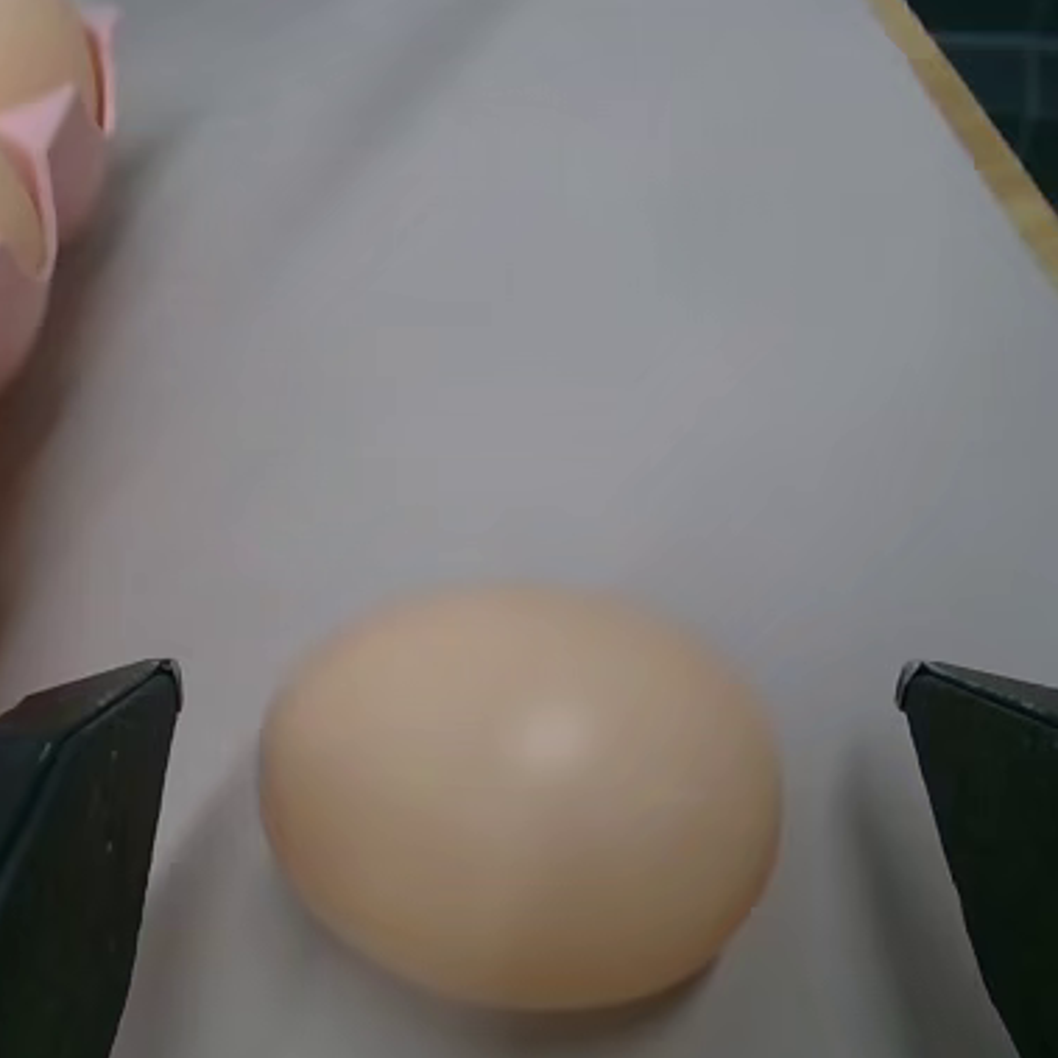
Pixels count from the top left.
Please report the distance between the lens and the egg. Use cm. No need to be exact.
8 cm.
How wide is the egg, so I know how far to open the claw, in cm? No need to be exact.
4 cm.
